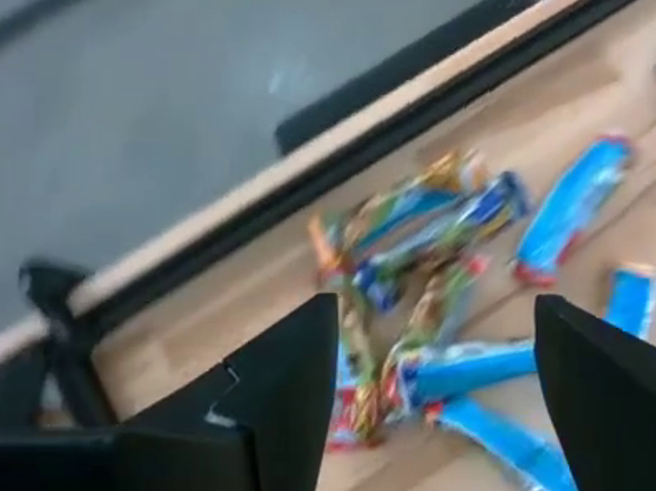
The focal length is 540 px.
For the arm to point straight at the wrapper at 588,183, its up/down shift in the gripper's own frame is 4.7cm down.
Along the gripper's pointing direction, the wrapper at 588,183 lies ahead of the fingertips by 26.5cm.
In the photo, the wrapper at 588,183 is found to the right of the gripper.
